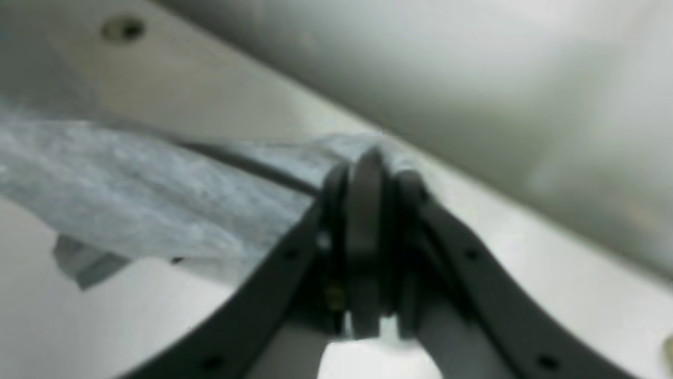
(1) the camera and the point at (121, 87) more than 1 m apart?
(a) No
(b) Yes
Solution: (a)
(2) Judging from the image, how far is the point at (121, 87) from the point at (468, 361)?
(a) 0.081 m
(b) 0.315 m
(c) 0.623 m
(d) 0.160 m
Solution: (c)
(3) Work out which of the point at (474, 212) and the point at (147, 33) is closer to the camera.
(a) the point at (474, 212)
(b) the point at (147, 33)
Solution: (a)
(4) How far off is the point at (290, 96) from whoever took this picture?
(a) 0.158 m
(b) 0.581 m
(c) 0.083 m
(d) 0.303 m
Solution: (b)
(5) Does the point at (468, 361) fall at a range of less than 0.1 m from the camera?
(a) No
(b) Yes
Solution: (b)
